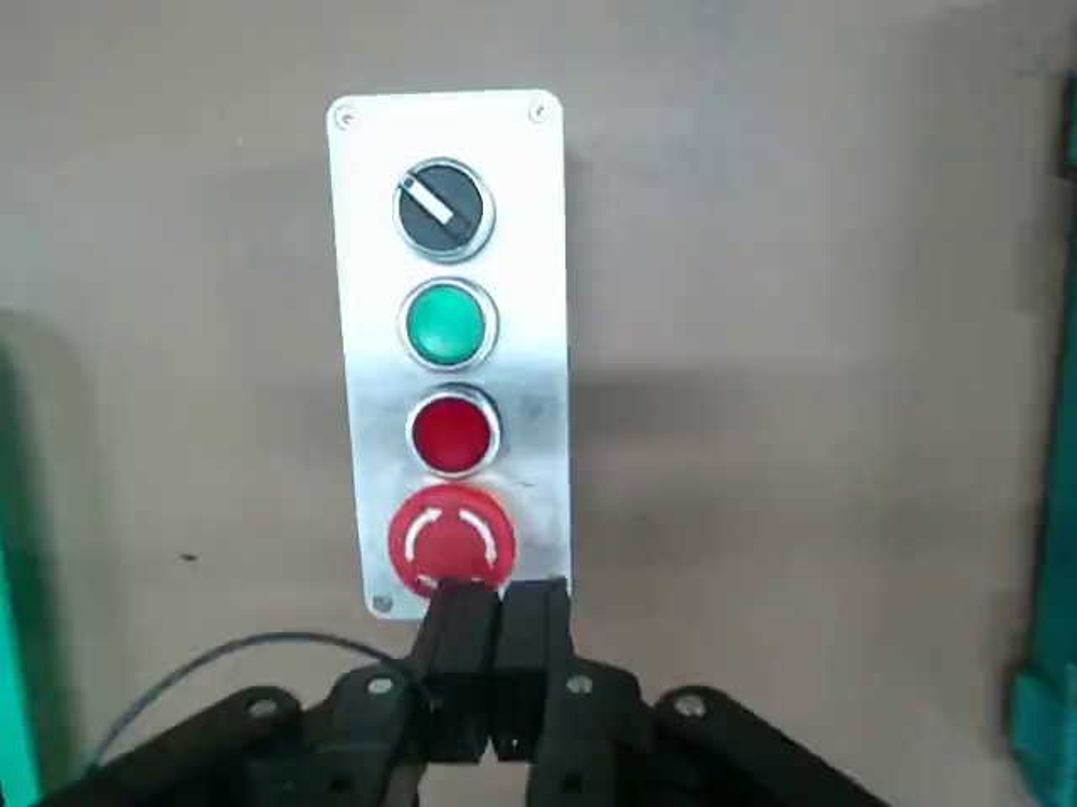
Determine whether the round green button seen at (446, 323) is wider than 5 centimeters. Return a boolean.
False

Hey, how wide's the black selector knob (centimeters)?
3

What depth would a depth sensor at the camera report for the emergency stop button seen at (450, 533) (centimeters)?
19

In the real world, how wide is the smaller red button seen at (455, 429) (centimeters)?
3

